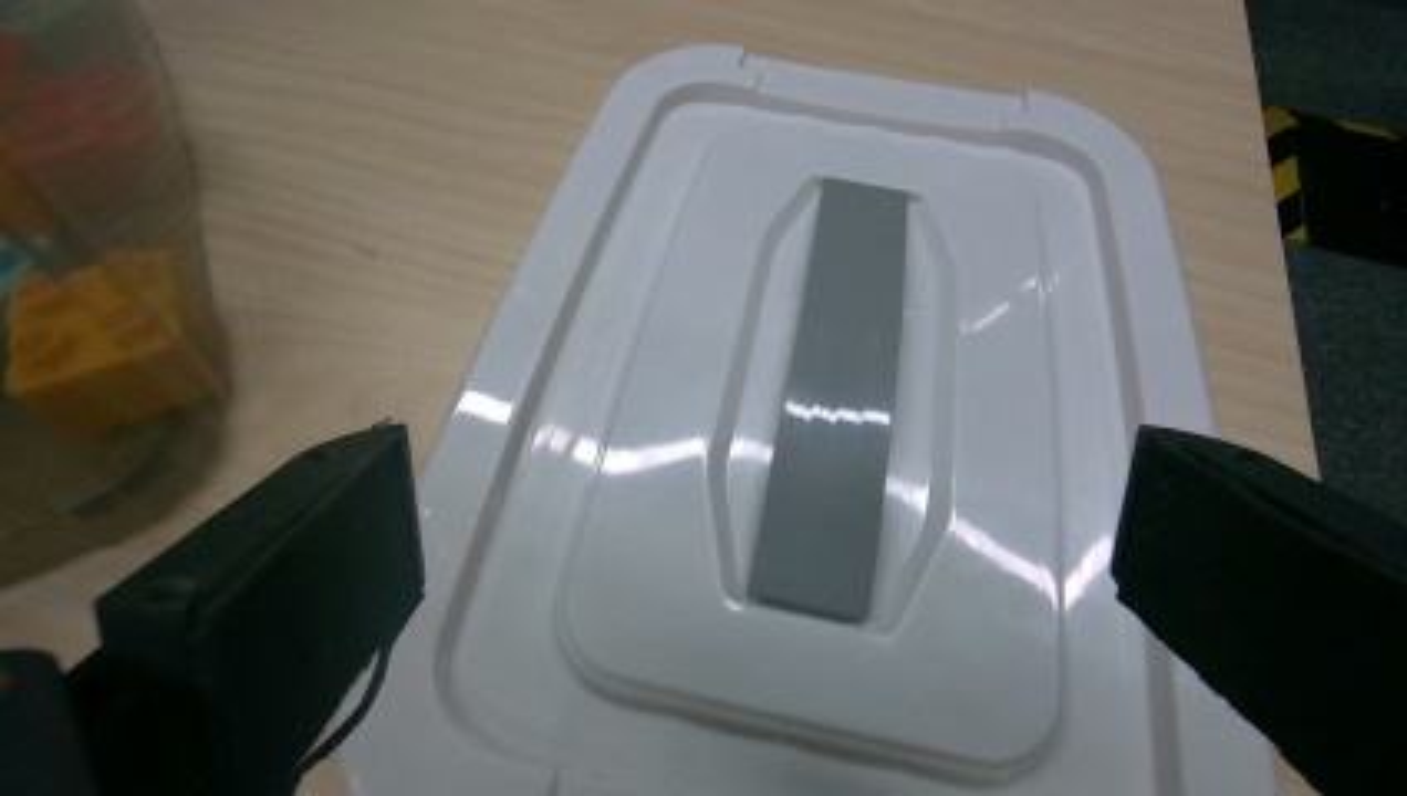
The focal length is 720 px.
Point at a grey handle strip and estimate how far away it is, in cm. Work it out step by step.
Pixel: (841, 399)
Edge pixels: (789, 391), (893, 411)
Apparent size = √((893 - 789)² + (411 - 391)²) = 106 px
Physical size ≈ 2.4 cm
Distance from the camera = focal length · physical size / apparent size = 720 · 2.4 / 106 = 16.3 cm
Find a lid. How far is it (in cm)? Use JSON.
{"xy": [665, 250], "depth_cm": 19.5}
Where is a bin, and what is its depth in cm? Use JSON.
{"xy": [101, 333], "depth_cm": 15.2}
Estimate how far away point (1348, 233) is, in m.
1.090
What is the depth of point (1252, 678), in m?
0.068
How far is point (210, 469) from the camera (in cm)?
16.3
